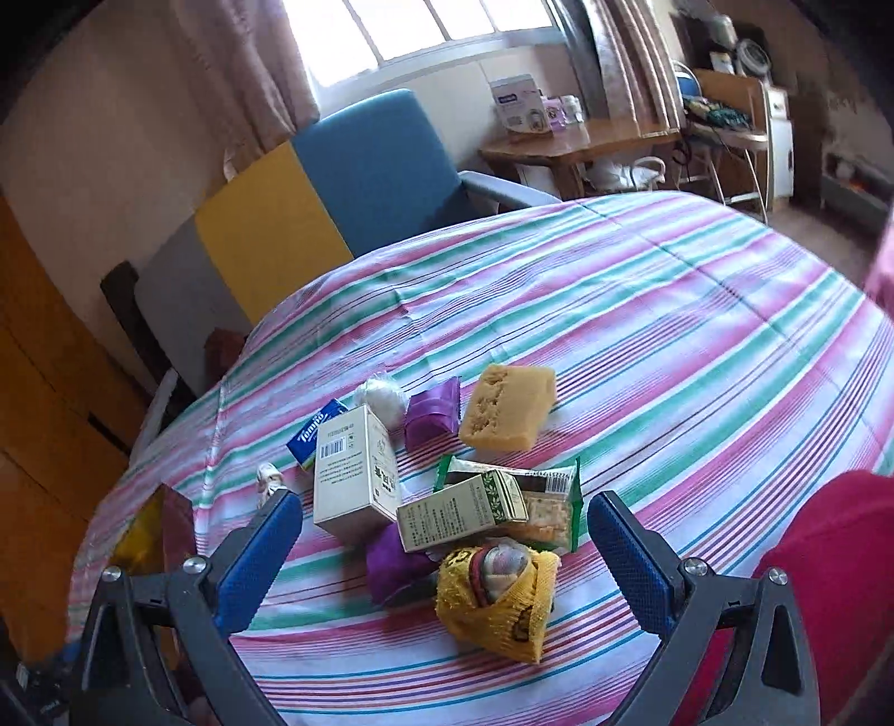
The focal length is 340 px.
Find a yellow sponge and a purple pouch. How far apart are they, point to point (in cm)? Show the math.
Yellow sponge: at (509, 405), depth ≈ 24.8 cm
Purple pouch: at (432, 414), depth ≈ 27.2 cm
Offset across the image ≈ 5.7 cm
Depth offset = 27.2 - 24.8 = 2.4 cm
Straight-line distance = √(offset across the image² + depth offset²) = √(5.7² + 2.4²) = 6.2 cm
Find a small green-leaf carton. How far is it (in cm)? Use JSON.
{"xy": [461, 511], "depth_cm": 18.2}
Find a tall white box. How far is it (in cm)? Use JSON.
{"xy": [352, 469], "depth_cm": 23.8}
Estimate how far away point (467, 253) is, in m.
0.472
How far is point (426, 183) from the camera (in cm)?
83.5
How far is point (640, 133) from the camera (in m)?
0.682
